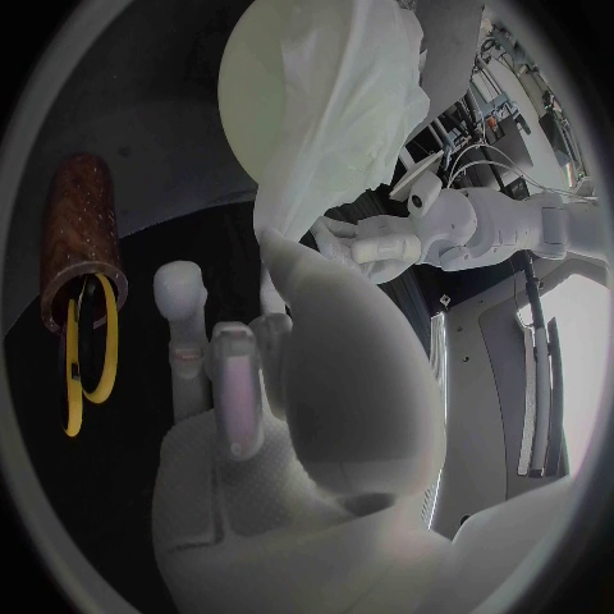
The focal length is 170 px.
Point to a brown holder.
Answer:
(77,236)

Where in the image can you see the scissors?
(81, 360)

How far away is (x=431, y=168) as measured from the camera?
1.13 m
